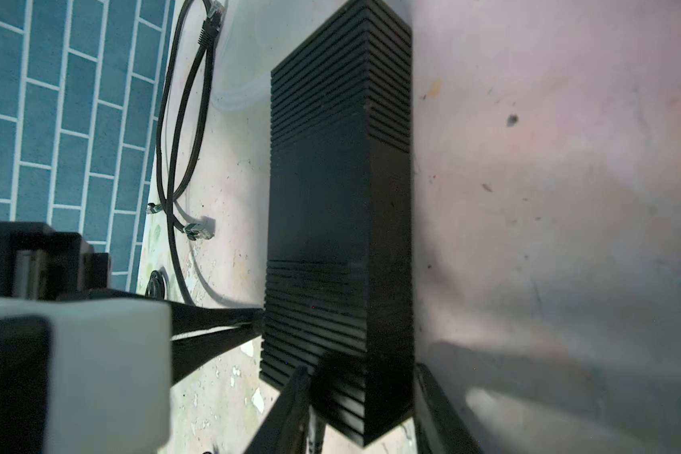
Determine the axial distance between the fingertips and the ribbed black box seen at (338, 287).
1.5 centimeters.
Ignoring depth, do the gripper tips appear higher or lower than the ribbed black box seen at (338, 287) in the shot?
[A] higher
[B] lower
B
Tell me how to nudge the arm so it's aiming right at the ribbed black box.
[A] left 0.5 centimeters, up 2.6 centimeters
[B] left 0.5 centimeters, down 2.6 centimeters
A
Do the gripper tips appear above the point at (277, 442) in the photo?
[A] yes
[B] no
A
